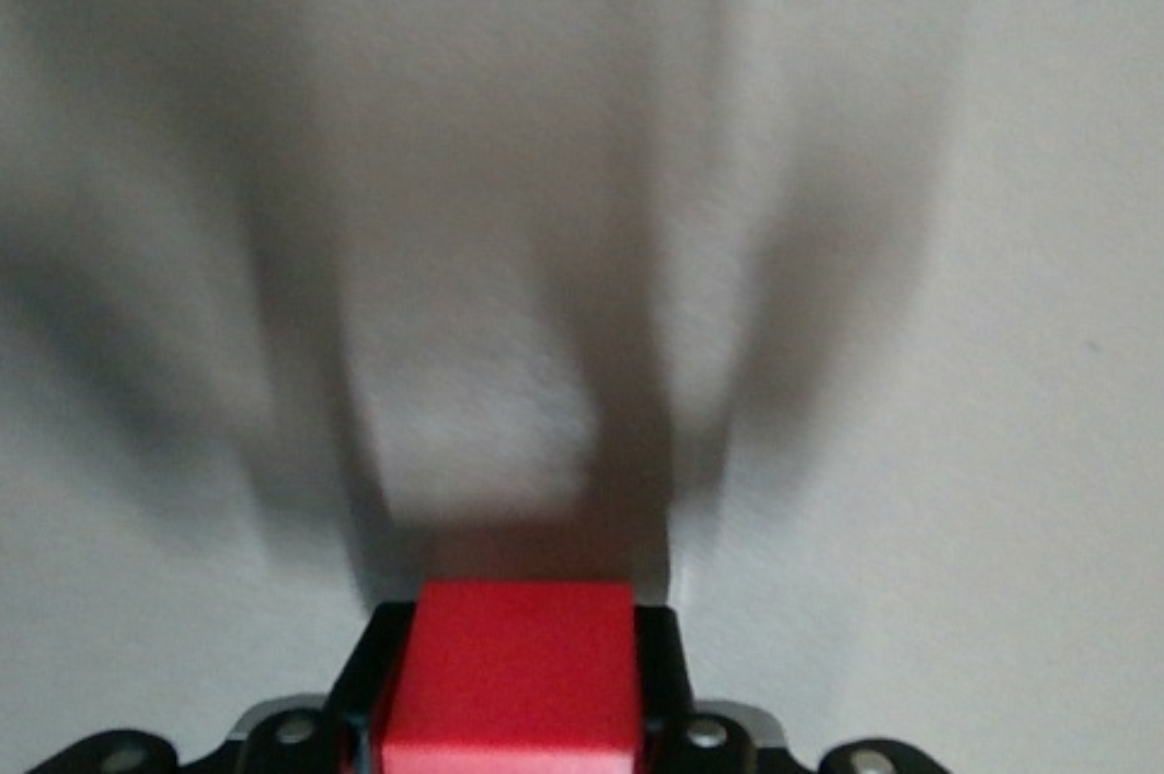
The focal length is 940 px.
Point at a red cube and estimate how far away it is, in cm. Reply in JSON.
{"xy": [514, 721], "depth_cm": 12.4}
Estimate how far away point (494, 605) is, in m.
0.145
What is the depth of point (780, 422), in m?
0.139
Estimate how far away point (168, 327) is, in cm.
13.0
